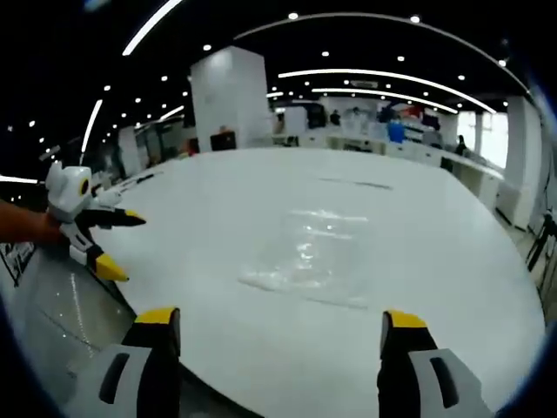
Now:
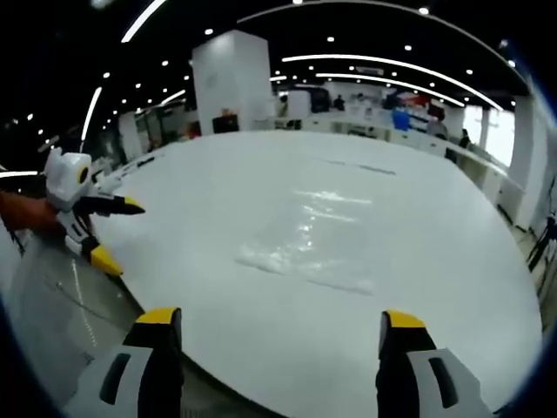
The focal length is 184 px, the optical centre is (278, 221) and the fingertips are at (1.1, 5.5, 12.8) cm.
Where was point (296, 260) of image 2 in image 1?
[296, 278]
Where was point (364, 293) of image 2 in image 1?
[362, 308]
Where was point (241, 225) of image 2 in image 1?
[241, 244]
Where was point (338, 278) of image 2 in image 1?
[337, 294]
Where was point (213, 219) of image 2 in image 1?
[213, 238]
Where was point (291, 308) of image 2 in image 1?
[291, 324]
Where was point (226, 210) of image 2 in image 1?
[226, 229]
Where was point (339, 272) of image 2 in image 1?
[338, 287]
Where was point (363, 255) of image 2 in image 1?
[361, 271]
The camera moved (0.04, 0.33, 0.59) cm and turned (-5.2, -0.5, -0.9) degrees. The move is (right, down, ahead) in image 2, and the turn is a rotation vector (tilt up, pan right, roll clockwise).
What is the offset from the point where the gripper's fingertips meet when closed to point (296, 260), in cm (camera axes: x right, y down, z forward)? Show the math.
Match in image 1: (296, 278)
Lens distortion: small
Corrected for the turn = (296, 278) rotated by (5.2, 0.5, 0.9) degrees = (296, 260)
Parallax in x = 296 - 296 = 0 px, too small to triangulate
Estimated depth: about 22.8 cm
Right of the camera = (x - centre x) * depth / focal length = (296 - 278) * 22.8 / 184 = 2.2 cm
Down from the camera = (y - centre y) * depth / focal length = (260 - 221) * 22.8 / 184 = 4.8 cm
From the fingertips = (right, down, depth) - fingertips = (2.2, 4.8, 22.8) - (1.1, 5.5, 12.8) = (1.1, -0.7, 10.0) cm
Between the fingers? no
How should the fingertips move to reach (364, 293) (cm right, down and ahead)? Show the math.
Match in image 1: (362, 308)
Lens distortion: too large to triangulate
Estimated depth: about 17.8 cm
Right of the camera: about 9.5 cm
Down from the camera: about 8.0 cm
From the fingertips = (right, down, depth) - fingertips = (9.5, 8.0, 17.8) - (1.1, 5.5, 12.8) = (8.4, 2.5, 5.0) cm
Between the fingers? no
